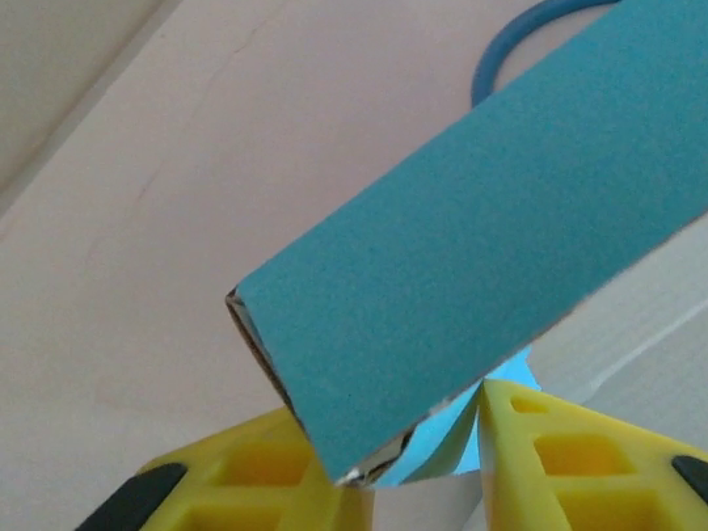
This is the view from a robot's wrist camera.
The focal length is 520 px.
### If this photo were placed immediately to the right of another photo, would the paper box located at column 643, row 125 be closer to the join than to this photo's outer edge? Answer in JSON.
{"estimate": "no"}

### To blur out the part of the paper box located at column 643, row 125 for privacy, which half of the image can stay sharp, right or left? Answer in JSON.
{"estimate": "left"}

